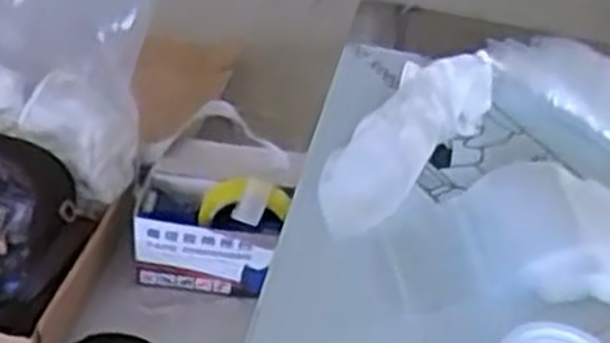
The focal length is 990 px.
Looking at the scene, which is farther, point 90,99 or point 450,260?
point 90,99

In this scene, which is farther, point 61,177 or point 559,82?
point 61,177

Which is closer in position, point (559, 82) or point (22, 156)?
point (559, 82)

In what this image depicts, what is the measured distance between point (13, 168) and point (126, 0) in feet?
0.670

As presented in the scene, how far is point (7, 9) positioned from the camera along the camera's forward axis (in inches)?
38.44

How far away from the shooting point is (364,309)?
48.5 cm

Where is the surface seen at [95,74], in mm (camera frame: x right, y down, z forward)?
(-211, -98, 1013)

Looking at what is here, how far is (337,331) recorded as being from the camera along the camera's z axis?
0.479 meters

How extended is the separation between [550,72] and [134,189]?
0.578 meters

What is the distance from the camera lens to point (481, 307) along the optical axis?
481 mm

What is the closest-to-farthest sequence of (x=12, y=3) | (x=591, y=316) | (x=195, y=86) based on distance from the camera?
(x=591, y=316), (x=12, y=3), (x=195, y=86)

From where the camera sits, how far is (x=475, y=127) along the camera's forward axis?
58.3cm

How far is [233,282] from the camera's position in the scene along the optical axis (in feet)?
3.542

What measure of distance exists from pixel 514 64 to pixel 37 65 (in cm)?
58.9

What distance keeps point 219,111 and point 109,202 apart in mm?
207

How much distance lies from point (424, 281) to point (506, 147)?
0.125m

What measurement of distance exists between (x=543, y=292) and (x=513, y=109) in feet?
0.533

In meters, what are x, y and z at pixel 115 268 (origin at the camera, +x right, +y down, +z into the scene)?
(-0.205, 0.105, 1.074)

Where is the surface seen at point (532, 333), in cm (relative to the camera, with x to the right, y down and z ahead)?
(10.3, 7.3, 44.0)

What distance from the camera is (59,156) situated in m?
1.032

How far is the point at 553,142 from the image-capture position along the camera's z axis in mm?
585

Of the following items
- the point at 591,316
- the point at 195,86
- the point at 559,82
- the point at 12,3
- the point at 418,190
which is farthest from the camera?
the point at 195,86

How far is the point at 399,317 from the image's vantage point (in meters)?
0.481
